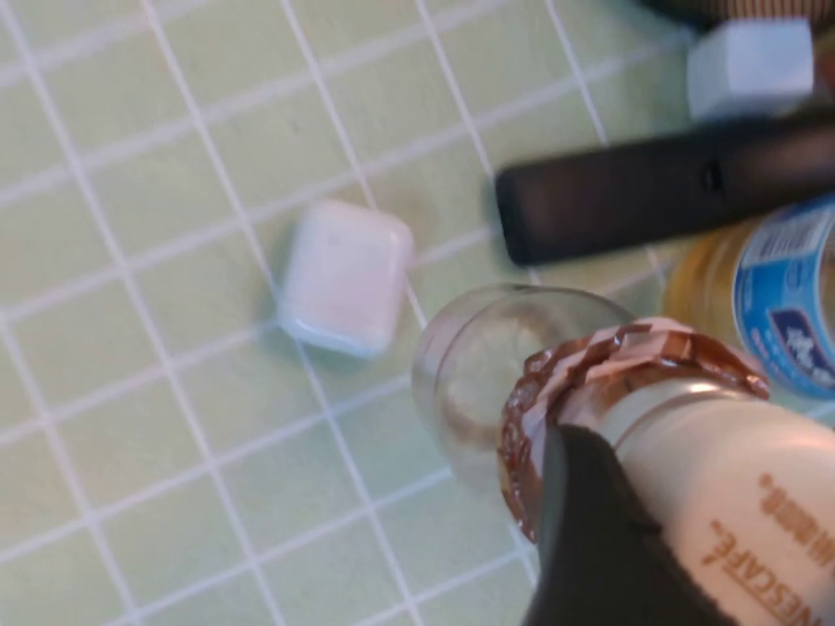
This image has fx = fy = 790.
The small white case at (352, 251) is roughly 43 millimeters across.
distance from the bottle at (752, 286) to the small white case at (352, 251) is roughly 133 millimeters
